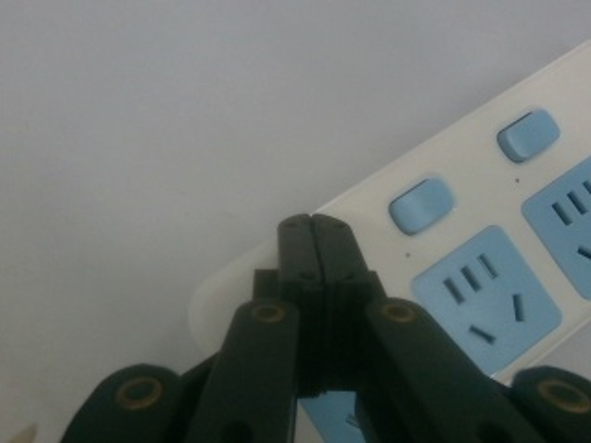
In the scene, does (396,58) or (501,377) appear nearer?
(501,377)

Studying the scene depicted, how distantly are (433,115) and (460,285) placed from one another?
7.2cm

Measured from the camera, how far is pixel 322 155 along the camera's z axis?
15.0cm

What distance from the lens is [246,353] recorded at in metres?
0.062

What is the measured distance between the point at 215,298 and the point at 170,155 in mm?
60

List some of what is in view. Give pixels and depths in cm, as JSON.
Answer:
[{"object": "white power strip", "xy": [530, 185], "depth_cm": 12.5}]

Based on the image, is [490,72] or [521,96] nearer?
[521,96]

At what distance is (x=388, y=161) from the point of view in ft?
0.501

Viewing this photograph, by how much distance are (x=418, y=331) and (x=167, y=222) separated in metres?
0.098

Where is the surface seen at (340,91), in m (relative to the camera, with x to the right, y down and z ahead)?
(0.017, -0.050, 0.155)

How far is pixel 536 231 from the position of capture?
4.82 inches

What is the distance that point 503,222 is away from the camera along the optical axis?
0.122 metres

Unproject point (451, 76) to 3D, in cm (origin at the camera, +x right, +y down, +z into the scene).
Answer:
(6.2, -5.7, 16.2)

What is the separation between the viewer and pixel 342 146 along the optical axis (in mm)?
151

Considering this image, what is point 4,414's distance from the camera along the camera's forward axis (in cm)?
12.3

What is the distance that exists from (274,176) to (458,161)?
61mm

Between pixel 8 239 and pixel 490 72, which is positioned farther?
pixel 490 72

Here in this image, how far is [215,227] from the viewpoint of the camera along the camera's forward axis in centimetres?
14.1
